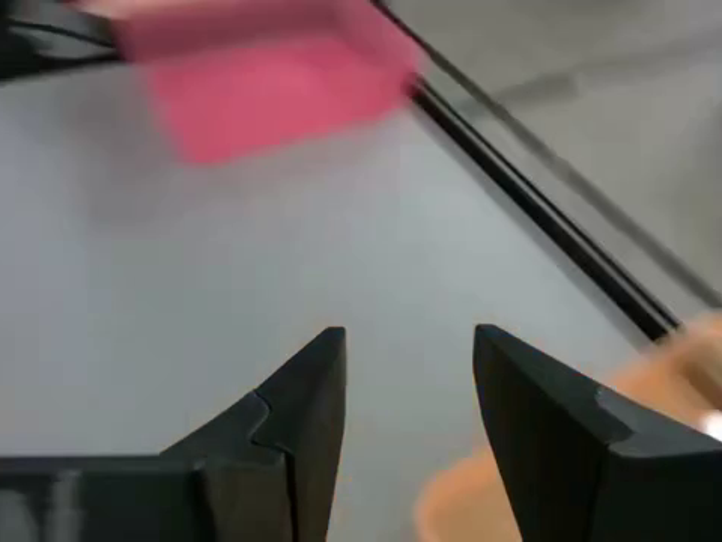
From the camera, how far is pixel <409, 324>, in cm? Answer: About 38.5 cm.
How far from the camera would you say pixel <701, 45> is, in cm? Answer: About 237.6 cm.
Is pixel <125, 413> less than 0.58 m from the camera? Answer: Yes.
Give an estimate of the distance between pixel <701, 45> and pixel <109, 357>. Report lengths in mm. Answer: About 3010 mm.
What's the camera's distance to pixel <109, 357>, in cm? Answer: About 35.5 cm.
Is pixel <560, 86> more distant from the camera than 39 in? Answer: Yes.
